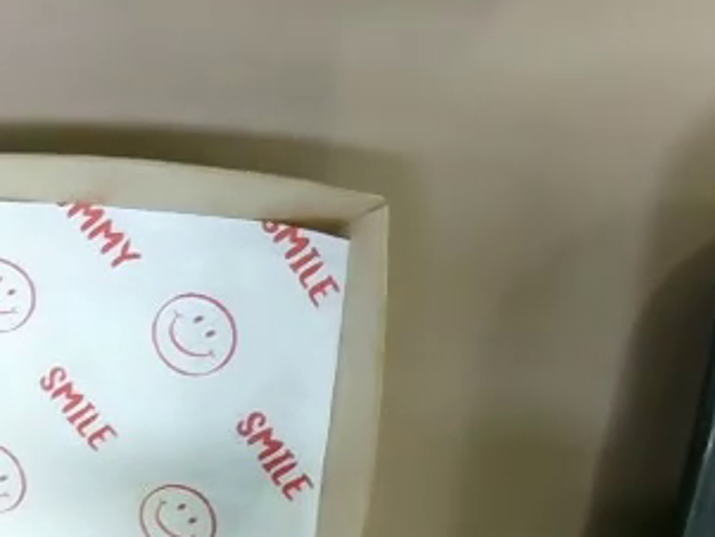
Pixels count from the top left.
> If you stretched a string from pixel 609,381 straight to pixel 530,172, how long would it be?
0.047 m
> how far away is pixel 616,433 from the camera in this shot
0.178 m
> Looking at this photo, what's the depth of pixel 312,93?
0.166 m
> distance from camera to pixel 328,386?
0.175 m
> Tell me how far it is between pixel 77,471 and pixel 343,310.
0.070 m
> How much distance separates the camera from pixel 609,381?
0.176 m
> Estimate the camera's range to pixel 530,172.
0.168 m
